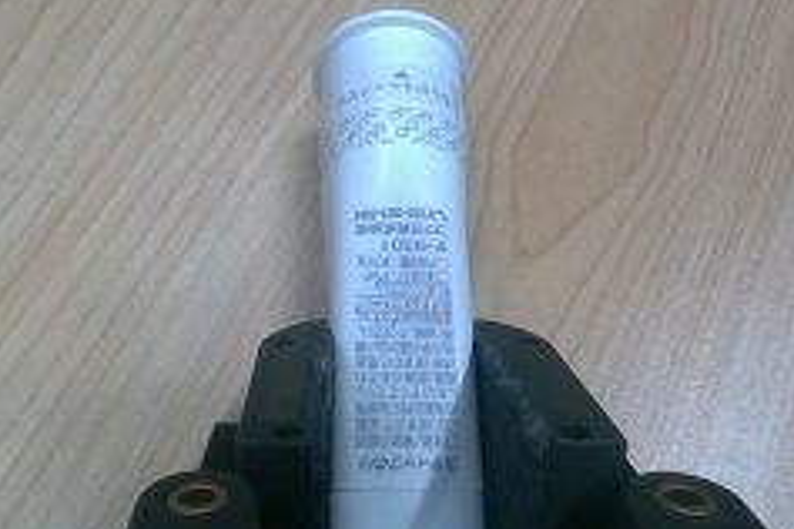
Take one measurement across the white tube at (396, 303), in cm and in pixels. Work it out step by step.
Actual size ≈ 1.8 cm
Edges: (333, 306), (471, 301)
Size in the image = √((471 − 333)² + (306 − 301)²) = 138 px
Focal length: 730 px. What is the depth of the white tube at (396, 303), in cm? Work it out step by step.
Distance = focal length × actual size / size in the image = 730 × 1.8 / 138 = 9.5 cm
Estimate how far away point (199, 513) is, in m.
0.071
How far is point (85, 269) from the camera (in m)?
0.128
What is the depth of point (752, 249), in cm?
12.4
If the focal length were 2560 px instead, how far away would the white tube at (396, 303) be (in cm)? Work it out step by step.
Distance = focal length × actual size / size in the image = 2560 × 1.8 / 138 = 33.4 cm
